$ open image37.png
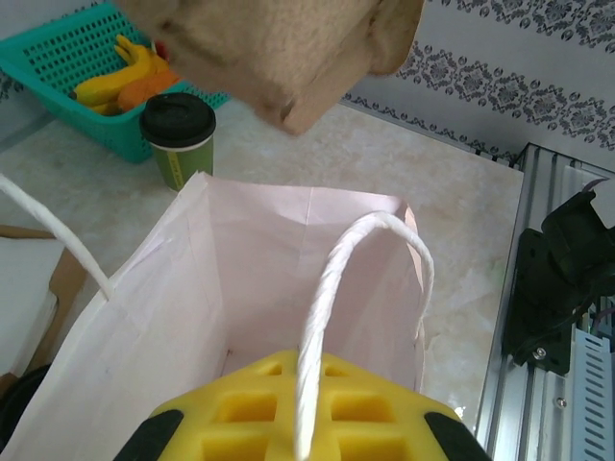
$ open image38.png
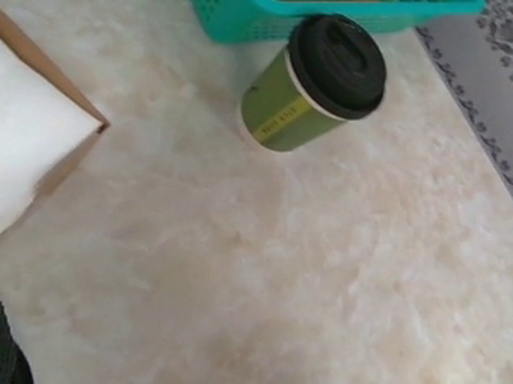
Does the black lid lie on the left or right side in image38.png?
Right

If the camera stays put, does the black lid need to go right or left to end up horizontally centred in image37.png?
Right

